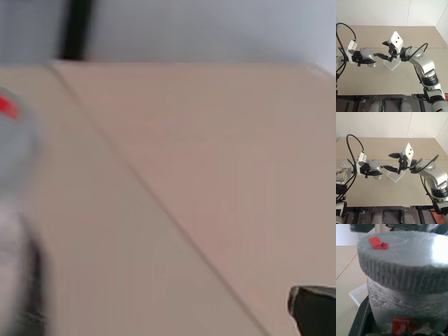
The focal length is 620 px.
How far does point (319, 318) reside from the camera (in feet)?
0.323

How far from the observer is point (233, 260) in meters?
0.487

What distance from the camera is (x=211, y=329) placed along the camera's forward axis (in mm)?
410

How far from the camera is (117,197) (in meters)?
0.523

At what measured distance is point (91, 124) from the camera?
62.9 centimetres
